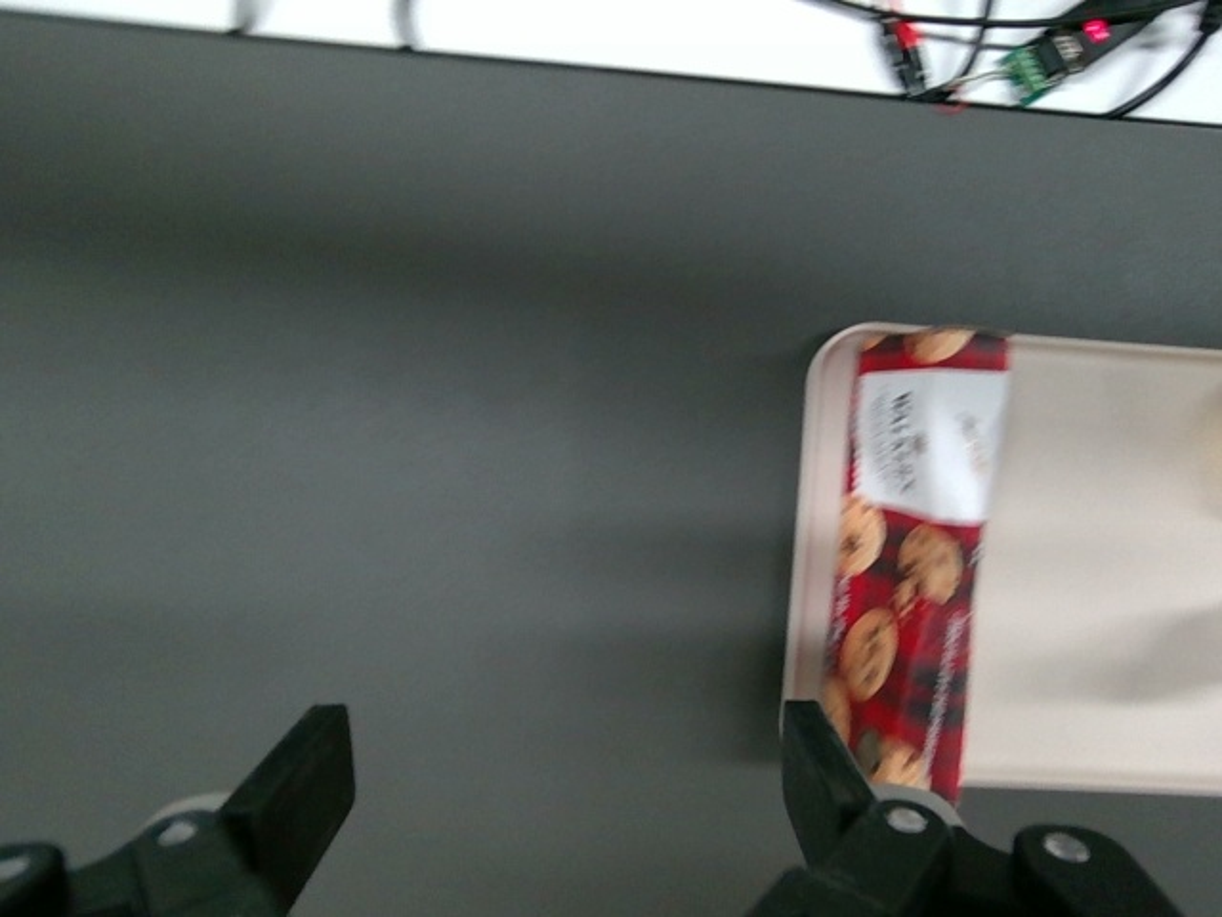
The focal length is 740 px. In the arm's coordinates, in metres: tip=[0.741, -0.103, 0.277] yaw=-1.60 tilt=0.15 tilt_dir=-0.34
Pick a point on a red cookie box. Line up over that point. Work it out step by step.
Red cookie box: pixel (919, 556)
Spot straight below the gripper: (572, 545)
Error right in the picture ≈ 0.174 m
Error up in the picture ≈ 0.001 m
Picture right, in the arm's axes = (cos(yaw), sin(yaw)) = (cos(-1.60), sin(-1.60)) = (-0.029, -1.000)
Picture up, in the arm's axes = (-sin(yaw), cos(yaw)) = (1.000, -0.029)
Move = error right · picture right + error up · picture up = 0.174 · (-0.029, -1.000) + 0.001 · (1.000, -0.029) = (-0.004, -0.174) m
Goal = tip + move = (0.741, -0.103) + (-0.004, -0.174) = (0.737, -0.277) m
Distance to move = √((-0.004)² + (-0.174)²) = 0.174 m
Lined up to begin with (within 0.02 m)? 0.174 ≥ 0.02, so no
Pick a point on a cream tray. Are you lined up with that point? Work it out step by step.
Cream tray: pixel (1110, 572)
Spot straight below the gripper: (572, 545)
Error right in the picture ≈ 0.326 m
Error up in the picture ≈ -0.021 m
Picture right, in the arm's axes = (cos(yaw), sin(yaw)) = (cos(-1.60), sin(-1.60)) = (-0.029, -1.000)
Picture up, in the arm's axes = (-sin(yaw), cos(yaw)) = (1.000, -0.029)
Move = error right · picture right + error up · picture up = 0.326 · (-0.029, -1.000) + (-0.021) · (1.000, -0.029) = (-0.030, -0.325) m
Goal = tip + move = (0.741, -0.103) + (-0.030, -0.325) = (0.711, -0.428) m
Distance to move = √((-0.030)² + (-0.325)²) = 0.326 m
Lined up (within 0.02 m)? 0.326 ≥ 0.02, so no
